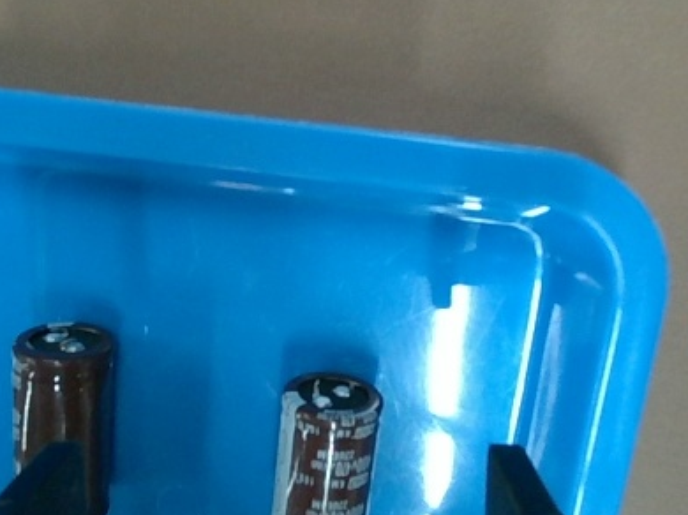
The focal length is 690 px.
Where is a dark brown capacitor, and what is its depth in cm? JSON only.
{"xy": [327, 462], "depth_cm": 19.3}
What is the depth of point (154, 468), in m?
0.232
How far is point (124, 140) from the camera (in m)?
0.179
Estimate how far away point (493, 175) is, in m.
0.173
